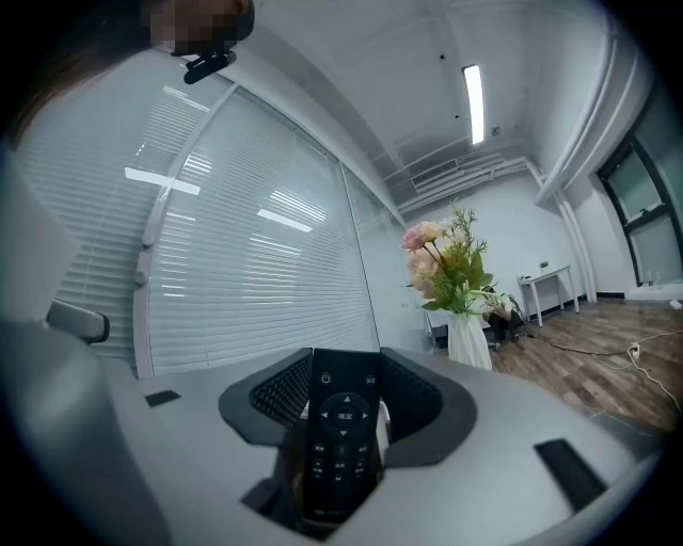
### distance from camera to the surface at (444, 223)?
210 millimeters

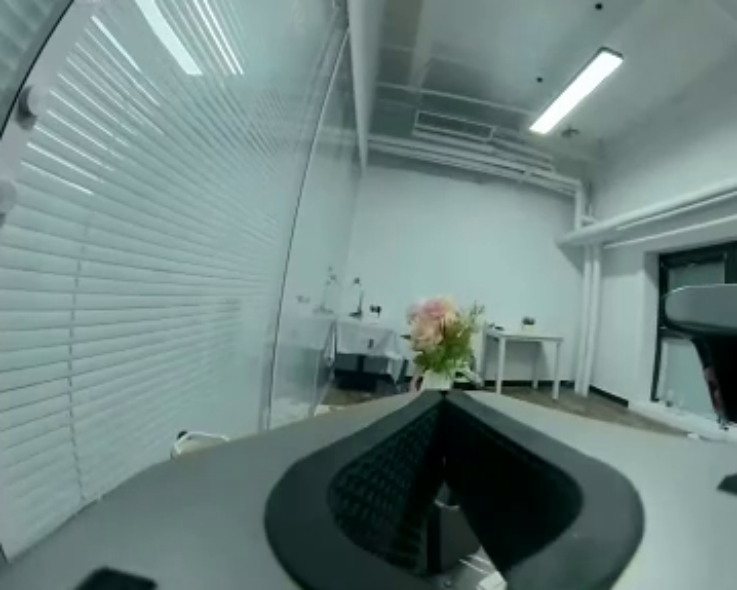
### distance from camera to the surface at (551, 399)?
3085 millimeters

